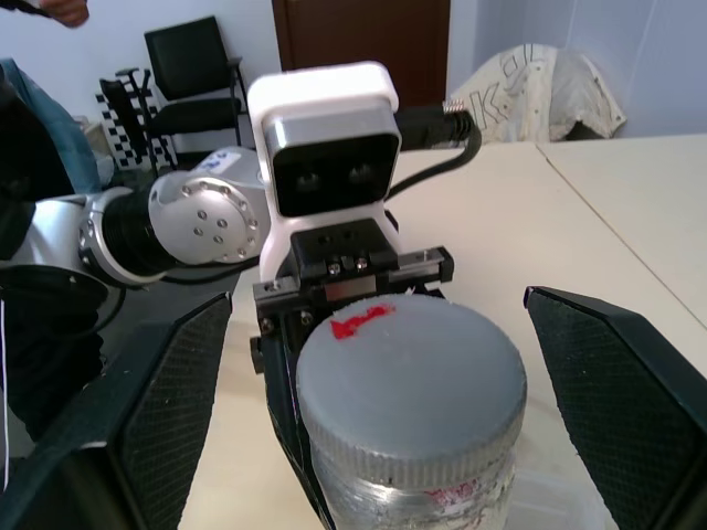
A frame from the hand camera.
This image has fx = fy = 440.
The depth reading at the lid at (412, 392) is 3.4 inches.
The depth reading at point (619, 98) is 40.7 inches.
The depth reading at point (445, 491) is 3.2 inches.
